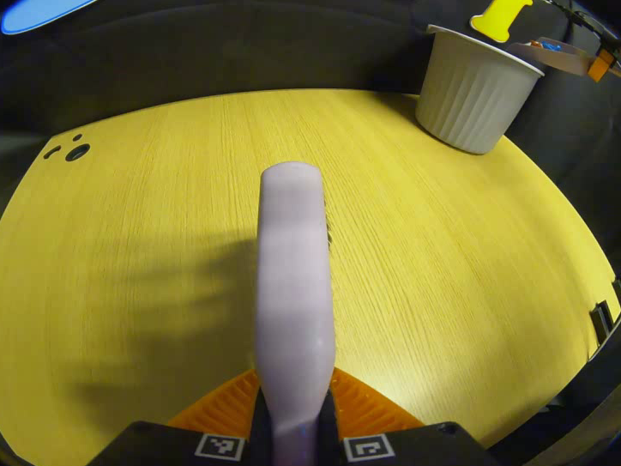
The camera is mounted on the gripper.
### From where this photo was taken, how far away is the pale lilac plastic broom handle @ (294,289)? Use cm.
around 10.9 cm

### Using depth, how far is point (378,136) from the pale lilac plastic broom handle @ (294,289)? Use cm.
around 37.4 cm

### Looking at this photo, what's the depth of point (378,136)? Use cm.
around 40.2 cm

